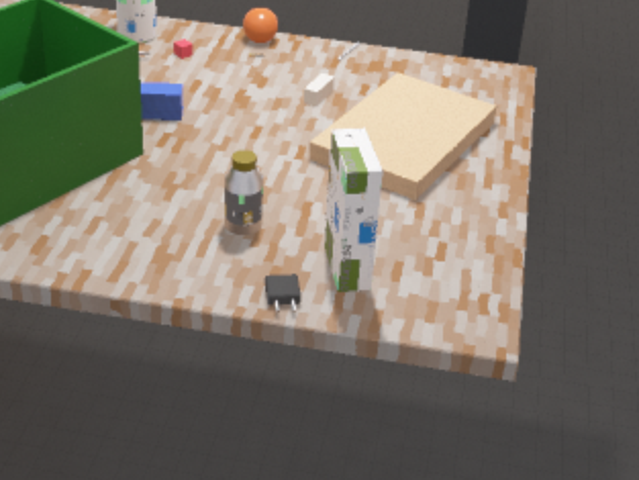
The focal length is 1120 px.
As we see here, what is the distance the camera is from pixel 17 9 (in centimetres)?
150.6

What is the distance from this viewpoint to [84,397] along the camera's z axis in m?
2.36

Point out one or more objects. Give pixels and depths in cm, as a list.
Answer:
- box (352,209): 124.9 cm
- block (162,101): 159.0 cm
- plug (282,291): 129.3 cm

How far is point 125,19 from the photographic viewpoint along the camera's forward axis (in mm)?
1765

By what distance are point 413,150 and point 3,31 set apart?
57.4 cm

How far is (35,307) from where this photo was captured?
2577 millimetres

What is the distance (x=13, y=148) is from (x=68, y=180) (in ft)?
0.36

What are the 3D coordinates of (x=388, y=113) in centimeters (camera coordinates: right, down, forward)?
(10.0, -18.2, 160.0)

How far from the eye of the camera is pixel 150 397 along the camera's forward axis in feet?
7.77

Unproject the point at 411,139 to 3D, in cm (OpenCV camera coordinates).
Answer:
(12.7, -13.9, 154.5)

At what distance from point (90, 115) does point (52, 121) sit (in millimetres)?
61

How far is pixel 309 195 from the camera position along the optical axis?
1.48 metres

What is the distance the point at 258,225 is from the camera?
140.3cm

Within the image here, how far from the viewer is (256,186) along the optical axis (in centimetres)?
136.3
